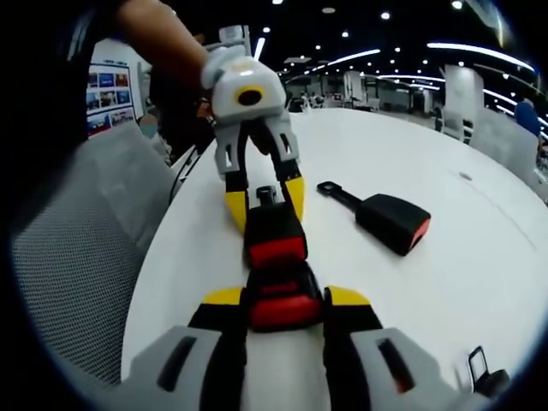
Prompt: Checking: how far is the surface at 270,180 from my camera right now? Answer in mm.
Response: 297 mm.

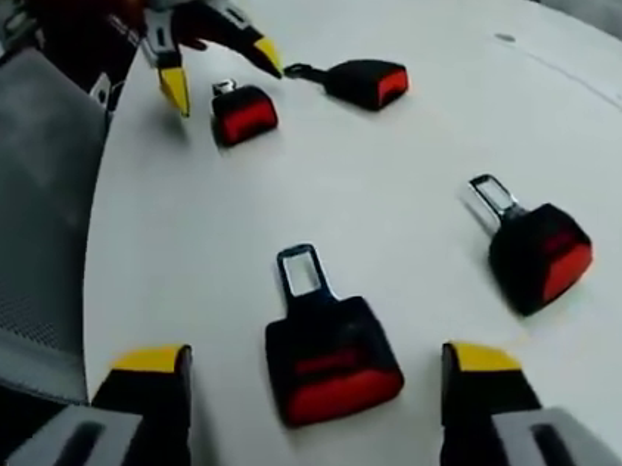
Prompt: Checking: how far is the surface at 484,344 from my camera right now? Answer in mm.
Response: 124 mm.

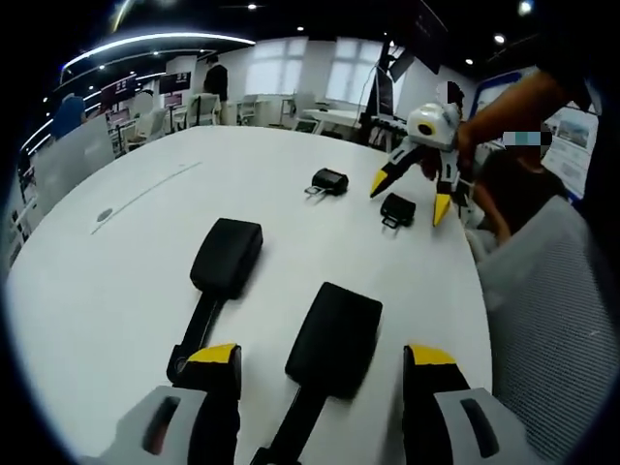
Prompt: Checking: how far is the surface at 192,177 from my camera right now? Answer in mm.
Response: 317 mm.

